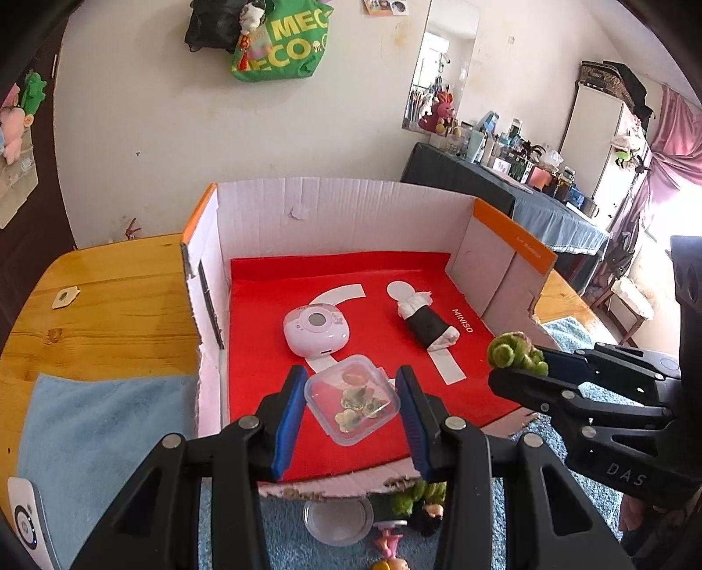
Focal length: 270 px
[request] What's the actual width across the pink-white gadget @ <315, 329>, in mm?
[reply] Somewhere near 51 millimetres.
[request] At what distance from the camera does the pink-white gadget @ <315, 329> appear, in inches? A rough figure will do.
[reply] It's about 8 inches away.
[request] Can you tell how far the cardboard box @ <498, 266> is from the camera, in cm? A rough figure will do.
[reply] About 26 centimetres.
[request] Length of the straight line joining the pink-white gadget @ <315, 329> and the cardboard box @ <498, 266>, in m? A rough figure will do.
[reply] The distance is about 0.20 metres.
